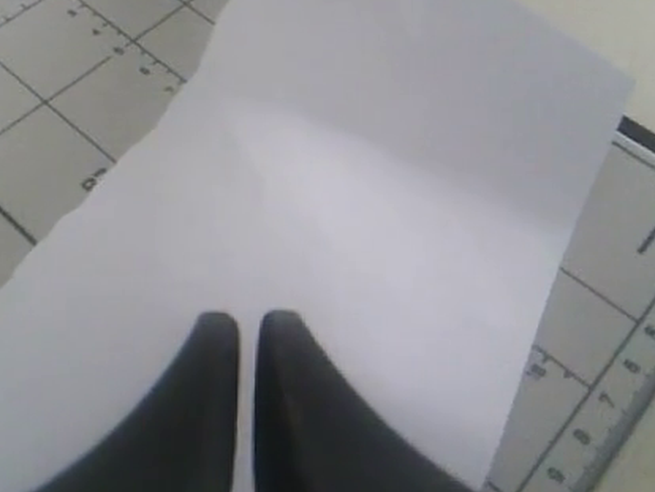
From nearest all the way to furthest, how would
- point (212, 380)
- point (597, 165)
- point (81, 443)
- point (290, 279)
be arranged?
point (212, 380) → point (81, 443) → point (290, 279) → point (597, 165)

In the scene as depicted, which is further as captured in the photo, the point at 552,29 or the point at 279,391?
the point at 552,29

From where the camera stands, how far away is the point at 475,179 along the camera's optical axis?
0.19 metres

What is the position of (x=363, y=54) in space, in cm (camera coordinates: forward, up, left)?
(19.9, 5.0, -0.9)

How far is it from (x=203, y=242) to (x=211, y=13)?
0.248 feet

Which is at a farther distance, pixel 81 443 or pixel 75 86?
pixel 75 86

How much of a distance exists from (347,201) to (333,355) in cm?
3.9

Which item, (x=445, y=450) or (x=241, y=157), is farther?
(x=241, y=157)

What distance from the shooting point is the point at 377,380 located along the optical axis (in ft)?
0.53

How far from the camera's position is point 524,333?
0.555 ft

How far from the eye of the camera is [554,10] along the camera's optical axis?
27.5 centimetres

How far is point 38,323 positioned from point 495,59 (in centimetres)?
12.7

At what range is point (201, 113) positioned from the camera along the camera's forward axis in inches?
7.54

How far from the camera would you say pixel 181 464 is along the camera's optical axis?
0.07 metres

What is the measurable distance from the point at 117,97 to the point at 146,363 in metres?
0.07

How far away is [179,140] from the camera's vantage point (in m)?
0.19

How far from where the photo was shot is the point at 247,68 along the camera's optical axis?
0.651ft

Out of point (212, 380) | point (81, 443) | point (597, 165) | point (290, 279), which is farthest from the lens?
point (597, 165)

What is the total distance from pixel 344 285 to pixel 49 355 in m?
0.06

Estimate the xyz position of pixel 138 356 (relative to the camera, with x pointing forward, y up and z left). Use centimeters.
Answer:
(15.7, -2.3, 3.9)

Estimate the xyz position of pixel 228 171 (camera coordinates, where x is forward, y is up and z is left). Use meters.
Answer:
(0.183, 0.018, 0.024)

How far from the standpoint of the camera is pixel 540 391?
6.43 inches

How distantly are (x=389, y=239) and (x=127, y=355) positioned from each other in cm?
6.4
